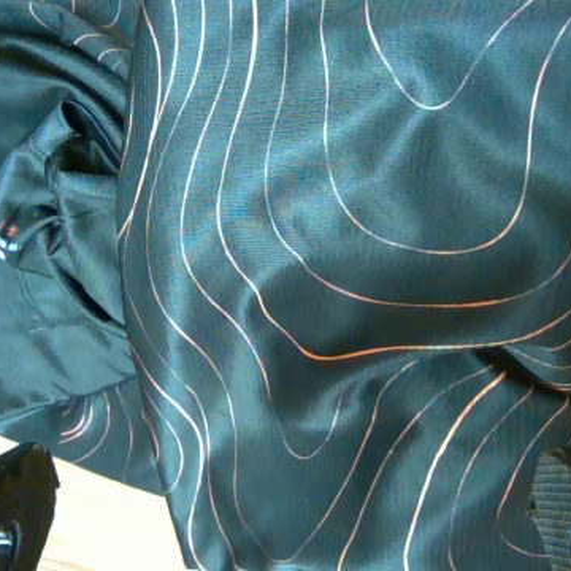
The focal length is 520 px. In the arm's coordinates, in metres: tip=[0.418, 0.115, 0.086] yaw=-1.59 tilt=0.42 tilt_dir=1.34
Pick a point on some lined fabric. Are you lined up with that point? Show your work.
Lined fabric: at (394, 238)
Where the gripper would land: (384, 334)
Error right in the image: about 0.001 m
Error up in the image: about 0.029 m
Image right, in the arm's axes = (cos(yaw), sin(yaw)) = (cos(-1.59), sin(-1.59)) = (-0.019, -1.000)
Image up, in the arm's axes = (-sin(yaw), cos(yaw)) = (1.000, -0.019)
Move = error right * image right + error up * image up = 0.001 * (-0.019, -1.000) + 0.029 * (1.000, -0.019) = (0.029, -0.002) m
Goal = tip + move = (0.418, 0.115) + (0.029, -0.002) = (0.447, 0.113) m
Length of the move = sqrt(0.029^2 + (-0.002)^2) = 0.029 m
Lined up (within 0.02 m)? 0.029 >= 0.02, so no
